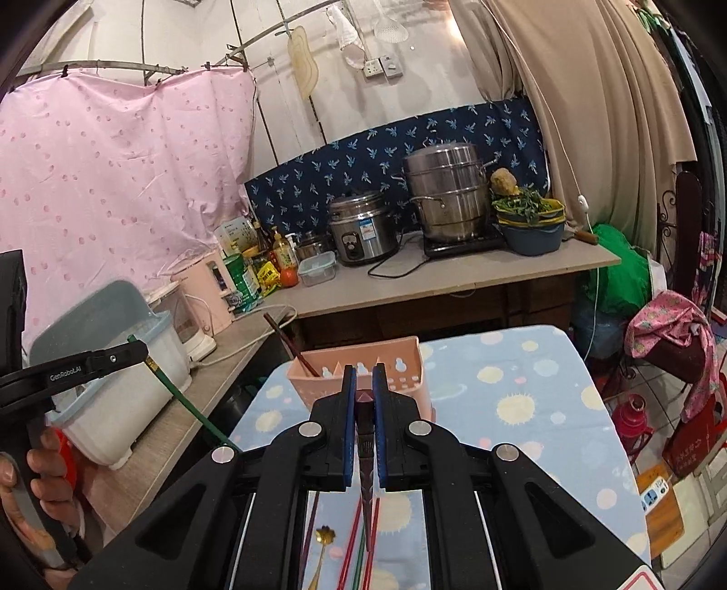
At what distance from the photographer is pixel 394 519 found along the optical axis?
0.904ft

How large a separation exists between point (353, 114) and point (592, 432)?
4.759ft

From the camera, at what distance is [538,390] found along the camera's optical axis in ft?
1.236

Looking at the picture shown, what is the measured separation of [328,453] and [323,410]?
19mm

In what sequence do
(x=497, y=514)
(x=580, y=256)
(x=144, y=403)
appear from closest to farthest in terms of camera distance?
(x=497, y=514) → (x=144, y=403) → (x=580, y=256)

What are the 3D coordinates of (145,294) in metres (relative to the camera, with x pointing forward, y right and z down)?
(0.711, -0.717, -0.035)

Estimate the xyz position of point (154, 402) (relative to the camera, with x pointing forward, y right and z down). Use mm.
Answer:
(461, -463, 214)

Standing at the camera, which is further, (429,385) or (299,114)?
(299,114)

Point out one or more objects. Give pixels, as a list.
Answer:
- chopstick [364, 400]

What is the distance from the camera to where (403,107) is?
1.083 m

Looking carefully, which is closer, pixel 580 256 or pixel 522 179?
pixel 580 256

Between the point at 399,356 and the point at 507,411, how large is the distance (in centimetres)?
19.2

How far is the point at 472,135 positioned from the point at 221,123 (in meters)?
1.159

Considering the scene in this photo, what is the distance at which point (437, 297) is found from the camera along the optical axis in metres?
0.851

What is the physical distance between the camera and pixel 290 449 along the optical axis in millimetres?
65

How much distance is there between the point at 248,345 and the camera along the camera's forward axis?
26.91 inches

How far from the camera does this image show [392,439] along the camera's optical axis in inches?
2.86

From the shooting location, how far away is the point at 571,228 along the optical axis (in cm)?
84.8
